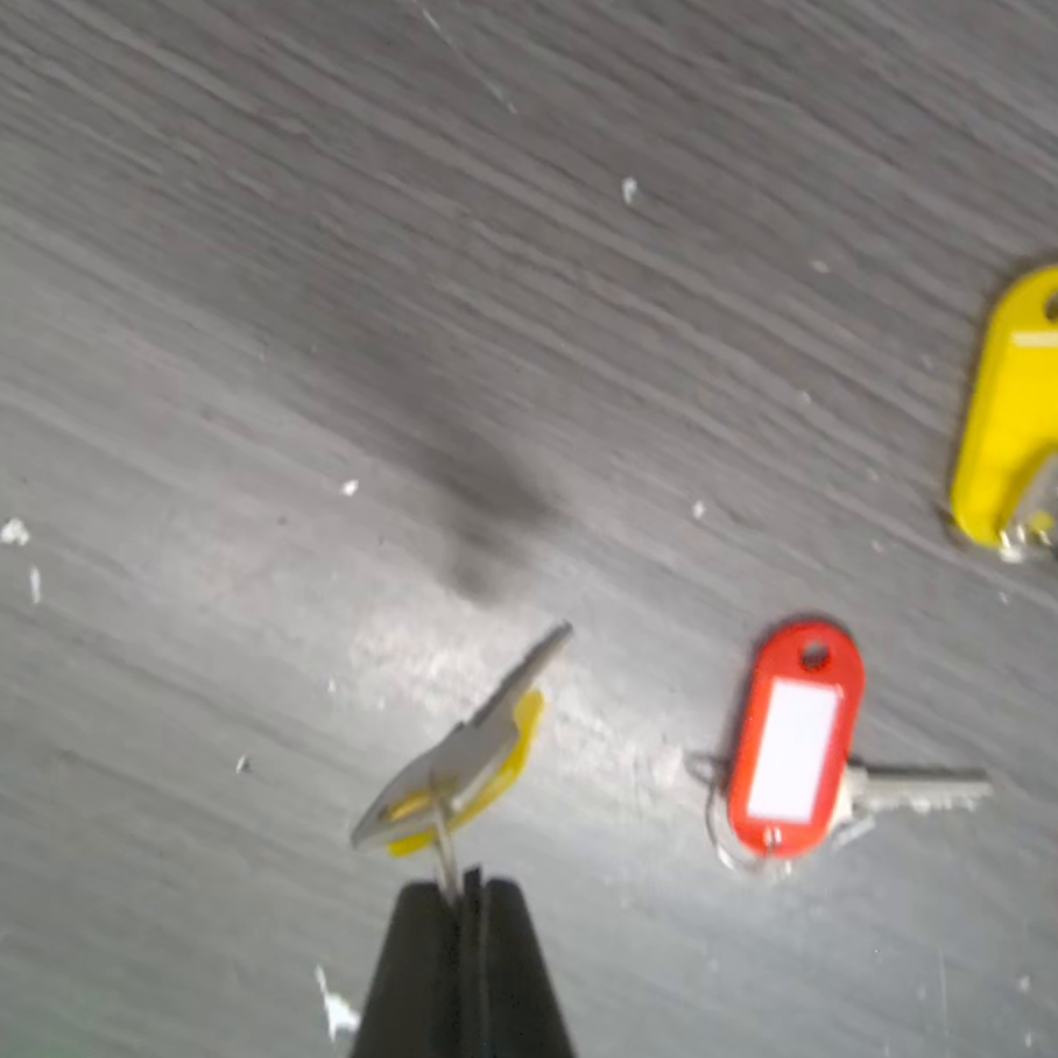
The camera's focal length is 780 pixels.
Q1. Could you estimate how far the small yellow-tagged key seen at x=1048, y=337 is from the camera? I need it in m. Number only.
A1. 0.138

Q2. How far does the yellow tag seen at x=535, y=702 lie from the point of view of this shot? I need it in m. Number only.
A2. 0.163

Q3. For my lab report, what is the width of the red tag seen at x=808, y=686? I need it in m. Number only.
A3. 0.023

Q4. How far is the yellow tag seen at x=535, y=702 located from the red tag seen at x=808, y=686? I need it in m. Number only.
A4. 0.055

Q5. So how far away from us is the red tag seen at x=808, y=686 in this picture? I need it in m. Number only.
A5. 0.158

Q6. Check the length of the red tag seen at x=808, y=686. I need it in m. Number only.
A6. 0.051

